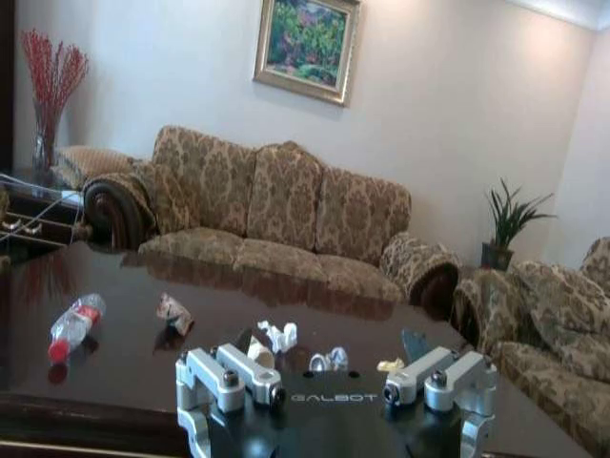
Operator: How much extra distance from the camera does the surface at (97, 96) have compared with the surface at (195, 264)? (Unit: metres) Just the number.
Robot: 1.02
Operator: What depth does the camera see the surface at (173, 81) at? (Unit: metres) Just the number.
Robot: 2.49
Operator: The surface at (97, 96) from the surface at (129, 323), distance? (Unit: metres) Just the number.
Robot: 2.20
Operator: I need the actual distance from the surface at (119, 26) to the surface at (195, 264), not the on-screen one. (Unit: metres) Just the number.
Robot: 1.90
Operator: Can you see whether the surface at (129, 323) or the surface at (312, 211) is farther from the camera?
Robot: surface at (312, 211)
